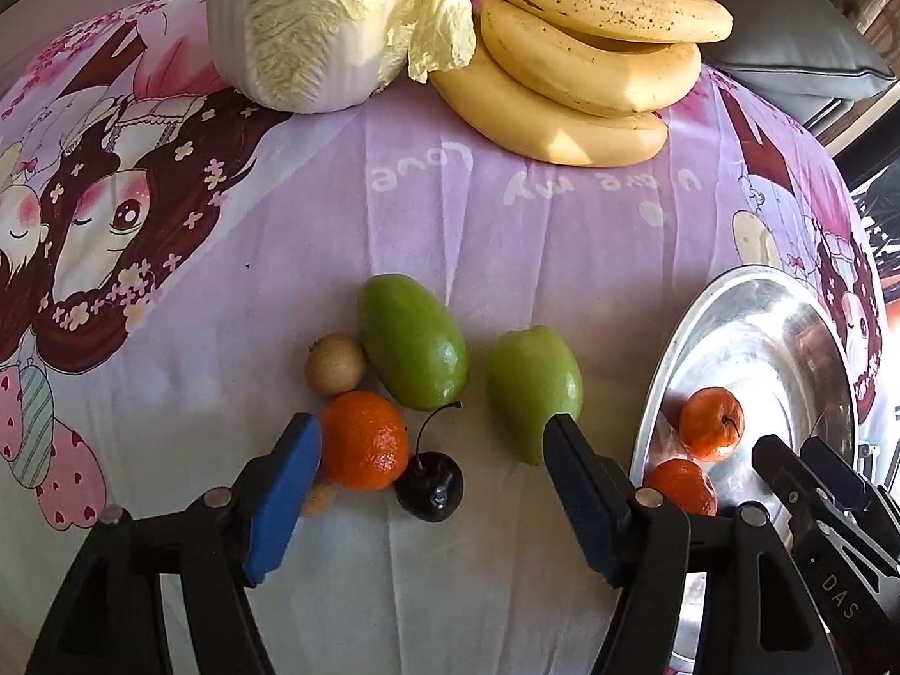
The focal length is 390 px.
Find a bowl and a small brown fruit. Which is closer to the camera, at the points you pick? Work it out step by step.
Bowl: at (750, 327), depth ≈ 18.1 cm
Small brown fruit: at (335, 364), depth ≈ 14.1 cm
Depths: 14.1 < 18.1
Closer to the camera: small brown fruit
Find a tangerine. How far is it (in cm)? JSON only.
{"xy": [364, 440], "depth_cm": 12.8}
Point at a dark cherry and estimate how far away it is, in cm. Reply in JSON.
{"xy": [429, 485], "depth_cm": 13.5}
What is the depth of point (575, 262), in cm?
18.1
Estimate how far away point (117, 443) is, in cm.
13.6
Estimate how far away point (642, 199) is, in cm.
19.7
